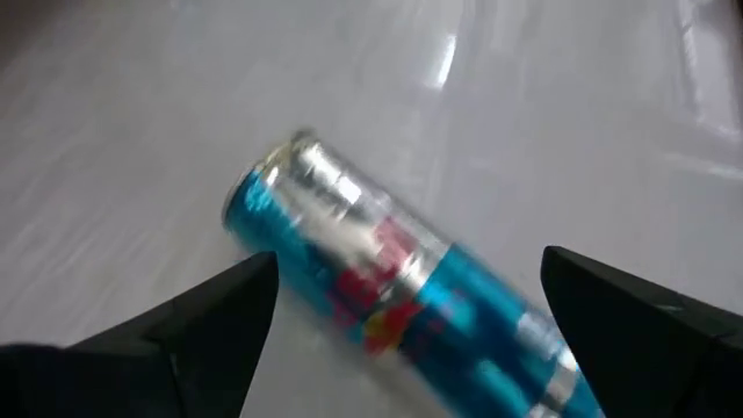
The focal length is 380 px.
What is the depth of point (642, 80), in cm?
26.2
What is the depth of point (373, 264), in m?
0.124
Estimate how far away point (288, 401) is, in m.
0.147
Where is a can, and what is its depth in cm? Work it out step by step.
Location: (395, 289)
Edges: (382, 349), (461, 246)
Size in the image = sqrt((461 - 382)^2 + (349 - 246)^2) = 130 px
Actual size: about 4.5 cm
Distance = focal length * actual size / size in the image = 380 * 4.5 / 130 = 13.2 cm
